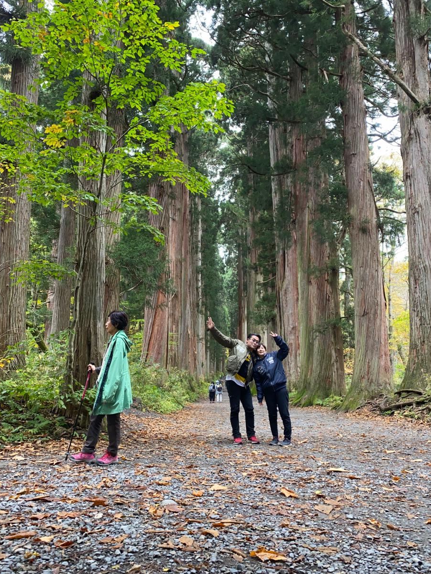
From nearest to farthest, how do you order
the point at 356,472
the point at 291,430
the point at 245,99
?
the point at 356,472
the point at 291,430
the point at 245,99

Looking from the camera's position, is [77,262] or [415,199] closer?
[77,262]

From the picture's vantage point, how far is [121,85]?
5833 millimetres

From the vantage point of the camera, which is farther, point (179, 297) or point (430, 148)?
point (179, 297)

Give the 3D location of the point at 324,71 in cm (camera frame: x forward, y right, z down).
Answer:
(1467, 380, -752)

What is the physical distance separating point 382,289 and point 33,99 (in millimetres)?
10180

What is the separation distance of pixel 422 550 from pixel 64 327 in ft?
37.5

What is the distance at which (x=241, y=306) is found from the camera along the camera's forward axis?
36818 millimetres

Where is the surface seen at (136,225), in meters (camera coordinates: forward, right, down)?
(7.37, -1.39, -1.07)

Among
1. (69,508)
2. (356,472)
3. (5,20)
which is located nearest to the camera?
(69,508)

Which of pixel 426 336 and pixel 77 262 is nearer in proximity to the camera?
pixel 77 262

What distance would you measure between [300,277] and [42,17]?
13168 mm

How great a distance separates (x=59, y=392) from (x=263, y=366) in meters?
3.18

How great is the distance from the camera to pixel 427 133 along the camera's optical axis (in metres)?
10.8

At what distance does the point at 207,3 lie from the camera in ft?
53.2

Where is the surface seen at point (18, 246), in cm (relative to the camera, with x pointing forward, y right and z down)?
(900, -425, -88)

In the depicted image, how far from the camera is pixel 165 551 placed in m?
2.66

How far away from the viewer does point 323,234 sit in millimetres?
13919

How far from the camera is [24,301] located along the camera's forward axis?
29.0 feet

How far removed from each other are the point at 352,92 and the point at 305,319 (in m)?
7.82

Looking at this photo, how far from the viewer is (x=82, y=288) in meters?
6.36

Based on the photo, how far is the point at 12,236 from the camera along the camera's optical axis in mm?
8921

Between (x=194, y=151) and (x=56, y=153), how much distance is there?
1896cm
